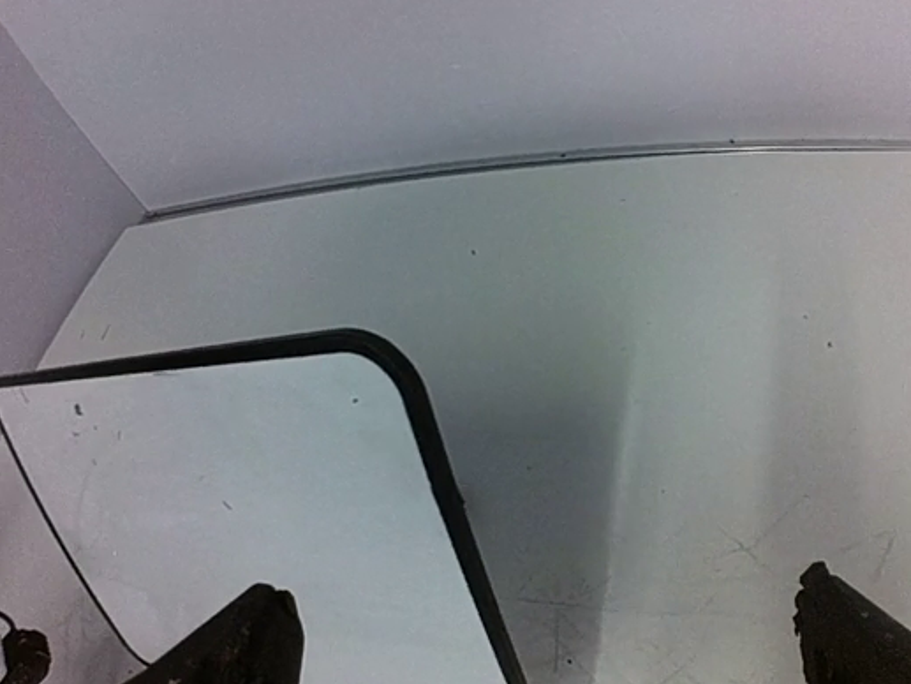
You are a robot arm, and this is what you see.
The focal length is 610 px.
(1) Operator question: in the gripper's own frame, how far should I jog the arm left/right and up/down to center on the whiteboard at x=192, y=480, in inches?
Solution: You'd move 5.4 in left and 2.3 in down.
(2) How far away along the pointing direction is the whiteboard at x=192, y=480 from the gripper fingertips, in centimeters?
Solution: Around 9.3 cm to go.
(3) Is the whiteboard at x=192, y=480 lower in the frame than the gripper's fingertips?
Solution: No.
